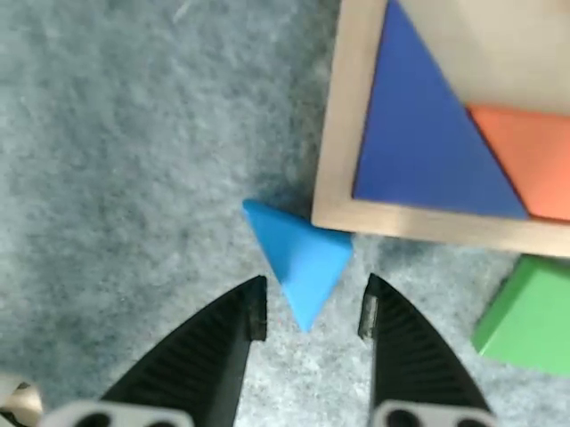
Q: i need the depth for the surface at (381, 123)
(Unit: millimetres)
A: 100 millimetres
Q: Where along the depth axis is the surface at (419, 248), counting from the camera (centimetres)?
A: 12.6 centimetres
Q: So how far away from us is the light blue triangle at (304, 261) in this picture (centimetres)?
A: 11.8 centimetres
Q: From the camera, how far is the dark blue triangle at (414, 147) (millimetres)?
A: 102 millimetres
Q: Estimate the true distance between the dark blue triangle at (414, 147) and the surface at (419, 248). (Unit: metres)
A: 0.037 metres
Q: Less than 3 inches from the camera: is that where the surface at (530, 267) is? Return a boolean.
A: false
